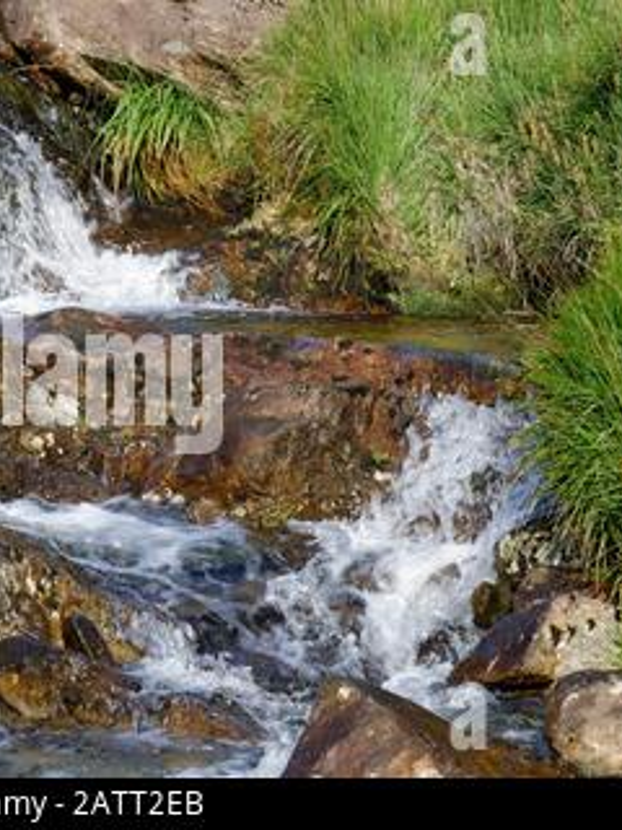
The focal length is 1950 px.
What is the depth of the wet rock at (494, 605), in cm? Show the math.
Edges: (485, 581), (485, 628)
Physical size ~ 20.3 cm
Apparent size = 628 - 581 = 47 px
Depth = focal length * physical size / apparent size = 1950 * 20.3 / 47 = 842.2 cm
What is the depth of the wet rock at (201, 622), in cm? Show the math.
Edges: (171, 605), (235, 648)
Physical size ~ 32.7 cm
Apparent size = sqrt((235 - 171)**2 + (648 - 605)**2) = 77 px
Depth = focal length * physical size / apparent size = 1950 * 32.7 / 77 = 828.1 cm
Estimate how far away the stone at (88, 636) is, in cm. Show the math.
Edges: (63, 633), (113, 658)
Physical size ~ 22.4 cm
Apparent size = sqrt((113 - 63)**2 + (658 - 633)**2) = 56 px
Depth = focal length * physical size / apparent size = 1950 * 22.4 / 56 = 780.0 cm
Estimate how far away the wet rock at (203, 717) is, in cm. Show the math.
Edges: (158, 717), (260, 727)
Physical size ~ 37.7 cm
Apparent size = sqrt((260 - 158)**2 + (727 - 717)**2) = 102 px
Depth = focal length * physical size / apparent size = 1950 * 37.7 / 102 = 720.7 cm
